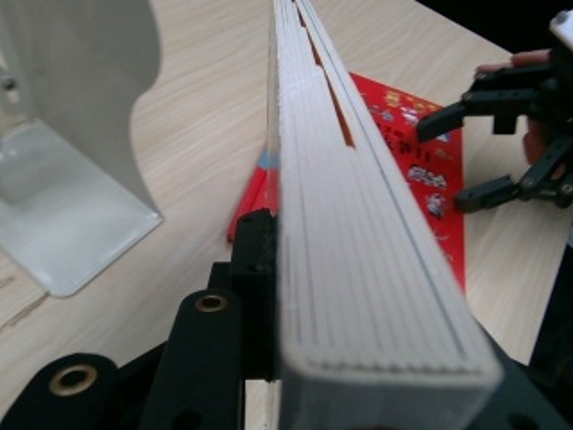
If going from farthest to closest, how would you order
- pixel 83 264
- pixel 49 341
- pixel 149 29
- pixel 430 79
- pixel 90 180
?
pixel 430 79, pixel 90 180, pixel 83 264, pixel 49 341, pixel 149 29

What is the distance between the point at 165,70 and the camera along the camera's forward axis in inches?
14.47

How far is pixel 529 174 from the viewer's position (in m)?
0.274

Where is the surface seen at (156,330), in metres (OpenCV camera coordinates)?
(-0.078, 0.069, 0.227)

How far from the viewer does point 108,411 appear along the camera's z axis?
0.059 metres

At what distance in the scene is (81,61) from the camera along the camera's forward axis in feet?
0.678

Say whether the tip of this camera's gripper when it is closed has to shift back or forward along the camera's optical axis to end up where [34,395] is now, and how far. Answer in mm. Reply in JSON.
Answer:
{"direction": "back", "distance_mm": 56}

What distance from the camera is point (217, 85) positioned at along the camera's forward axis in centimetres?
37.2

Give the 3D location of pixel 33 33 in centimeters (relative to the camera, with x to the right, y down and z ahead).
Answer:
(-14.9, -10.7, 21.7)

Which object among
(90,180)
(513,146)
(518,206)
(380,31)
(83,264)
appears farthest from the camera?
(380,31)

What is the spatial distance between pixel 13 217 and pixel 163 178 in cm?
10.3

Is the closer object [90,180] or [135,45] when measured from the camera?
[135,45]

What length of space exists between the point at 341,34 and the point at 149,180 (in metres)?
0.325

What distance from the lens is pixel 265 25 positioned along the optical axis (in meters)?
0.457

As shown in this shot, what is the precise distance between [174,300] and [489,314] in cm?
22.6

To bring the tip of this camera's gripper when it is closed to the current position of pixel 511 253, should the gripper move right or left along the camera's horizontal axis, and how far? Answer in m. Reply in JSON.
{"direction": "right", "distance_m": 0.183}

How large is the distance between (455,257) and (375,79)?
0.762ft

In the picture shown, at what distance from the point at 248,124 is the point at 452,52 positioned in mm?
333

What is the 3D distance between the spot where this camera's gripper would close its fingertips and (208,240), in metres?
0.169

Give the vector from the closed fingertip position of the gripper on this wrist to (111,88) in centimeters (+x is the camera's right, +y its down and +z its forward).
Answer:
(-9.9, -7.6, 9.3)

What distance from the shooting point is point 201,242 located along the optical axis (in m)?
0.268

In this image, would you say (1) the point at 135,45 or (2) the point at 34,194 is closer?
(1) the point at 135,45

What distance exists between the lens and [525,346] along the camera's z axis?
0.283m

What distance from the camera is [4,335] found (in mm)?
205

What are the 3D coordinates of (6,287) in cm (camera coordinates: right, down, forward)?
(-16.6, 4.3, 21.9)

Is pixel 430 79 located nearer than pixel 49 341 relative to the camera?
No

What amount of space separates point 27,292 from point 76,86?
12.7 centimetres
